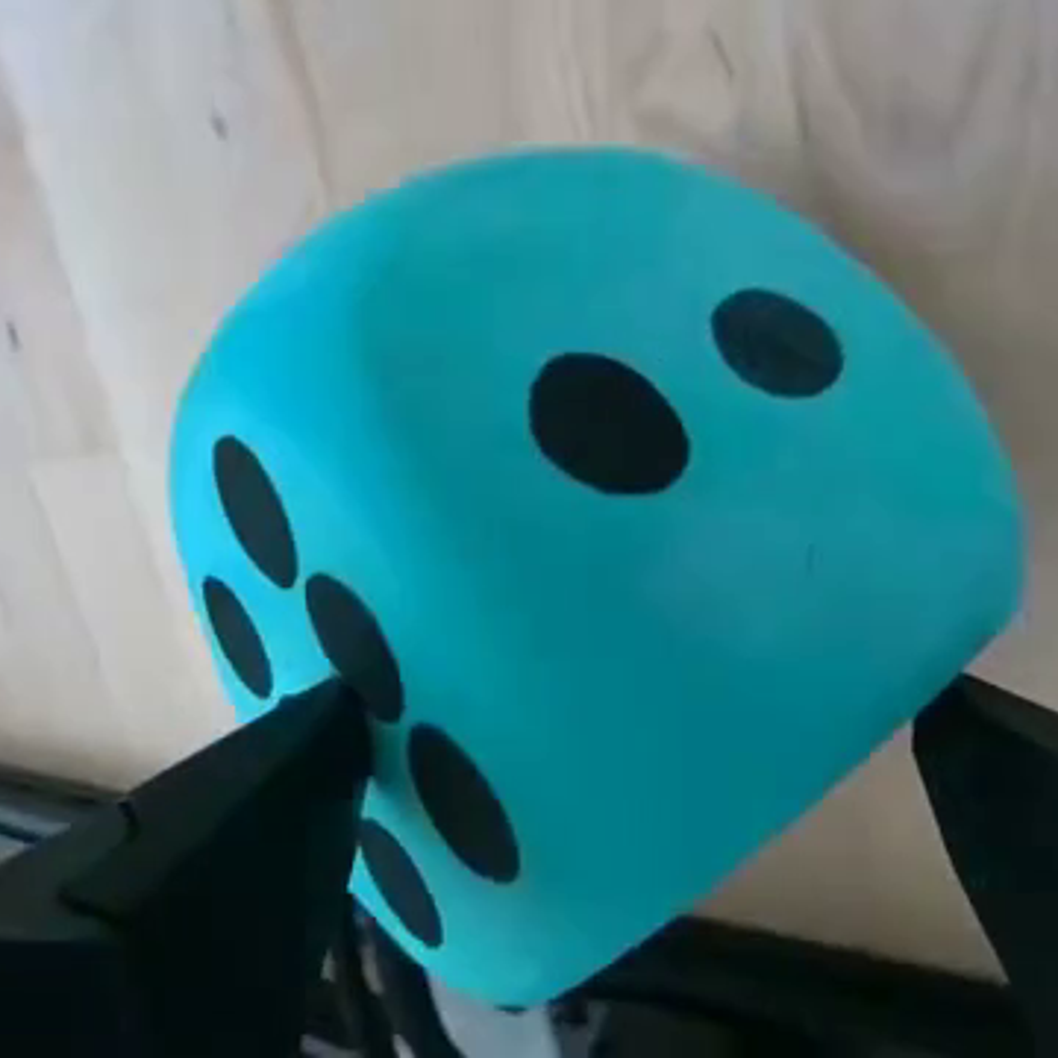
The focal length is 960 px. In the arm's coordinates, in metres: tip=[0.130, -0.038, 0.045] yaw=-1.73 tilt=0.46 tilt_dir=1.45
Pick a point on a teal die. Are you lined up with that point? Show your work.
Teal die: at (589, 545)
Going straight down, the gripper lands at: (636, 705)
Gap right in the image ≈ 0.004 m
Gap up in the image ≈ 0.028 m
Image right, in the arm's axes = (cos(yaw), sin(yaw)) = (cos(-1.73), sin(-1.73)) = (-0.159, -0.987)
Image up, in the arm's axes = (-sin(yaw), cos(yaw)) = (0.987, -0.159)
Move = gap right · image right + gap up · image up = 0.004 · (-0.159, -0.987) + 0.028 · (0.987, -0.159) = (0.027, -0.008) m
Goal = tip + move = (0.130, -0.038) + (0.027, -0.008) = (0.157, -0.046) m
Distance to move = √(0.027² + (-0.008)²) = 0.028 m
Lined up (within 0.02 m)? 0.028 ≥ 0.02, so no
